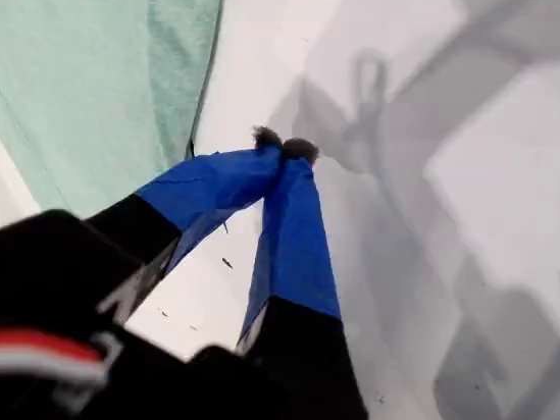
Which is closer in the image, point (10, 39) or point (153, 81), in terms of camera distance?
point (153, 81)

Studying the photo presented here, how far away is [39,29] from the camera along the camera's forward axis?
0.221 metres

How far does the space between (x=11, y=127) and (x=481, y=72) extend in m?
0.238

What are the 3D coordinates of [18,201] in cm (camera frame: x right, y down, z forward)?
(-14.7, -0.5, 28.2)

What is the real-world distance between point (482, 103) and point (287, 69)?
0.199 ft

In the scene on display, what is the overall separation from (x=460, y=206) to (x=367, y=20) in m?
0.057

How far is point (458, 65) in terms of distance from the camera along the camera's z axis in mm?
129

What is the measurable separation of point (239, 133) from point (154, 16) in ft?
0.163

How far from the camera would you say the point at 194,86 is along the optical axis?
17.5 cm

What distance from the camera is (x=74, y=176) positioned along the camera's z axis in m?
0.235

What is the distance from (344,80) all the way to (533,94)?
51mm

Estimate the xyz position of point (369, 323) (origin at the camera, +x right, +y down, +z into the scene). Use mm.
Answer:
(28, 36, 161)

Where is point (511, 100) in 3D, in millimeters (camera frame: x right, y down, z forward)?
(57, -27, 124)

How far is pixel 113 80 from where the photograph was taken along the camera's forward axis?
197 millimetres

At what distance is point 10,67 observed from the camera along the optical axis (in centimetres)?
24.7

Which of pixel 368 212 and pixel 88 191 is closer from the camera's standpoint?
pixel 368 212

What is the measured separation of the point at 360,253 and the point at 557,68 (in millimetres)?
72

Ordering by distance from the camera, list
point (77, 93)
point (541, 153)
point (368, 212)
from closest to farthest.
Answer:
point (541, 153) → point (368, 212) → point (77, 93)

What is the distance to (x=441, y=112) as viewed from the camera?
0.440 feet

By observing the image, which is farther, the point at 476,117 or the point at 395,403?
the point at 395,403

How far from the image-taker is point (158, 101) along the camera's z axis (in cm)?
18.6

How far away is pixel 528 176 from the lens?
0.411 feet

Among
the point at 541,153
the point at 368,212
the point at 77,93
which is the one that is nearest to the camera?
the point at 541,153
